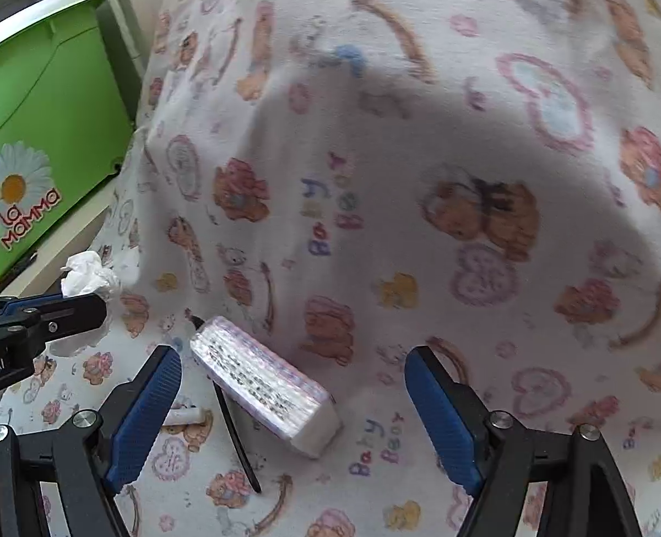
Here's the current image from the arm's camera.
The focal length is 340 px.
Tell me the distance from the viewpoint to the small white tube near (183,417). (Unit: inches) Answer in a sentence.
The estimated depth of the small white tube near (183,417) from the camera is 6.8 inches.
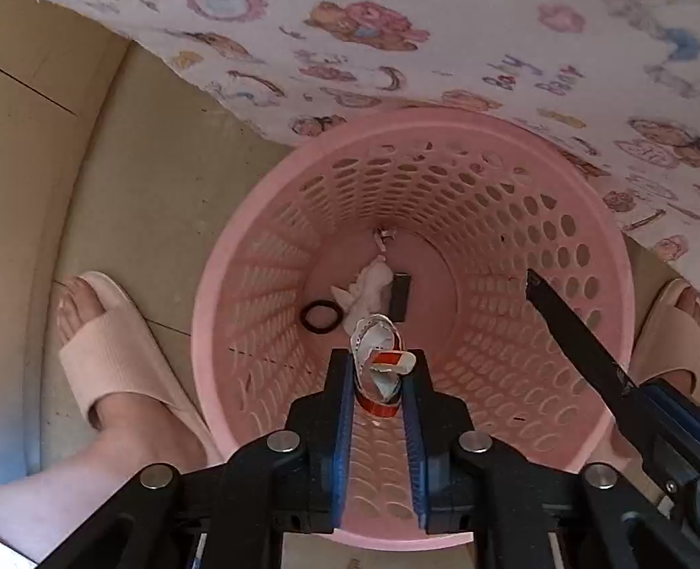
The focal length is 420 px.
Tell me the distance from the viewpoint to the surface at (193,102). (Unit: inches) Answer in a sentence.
The estimated depth of the surface at (193,102) from the camera is 14.9 inches.
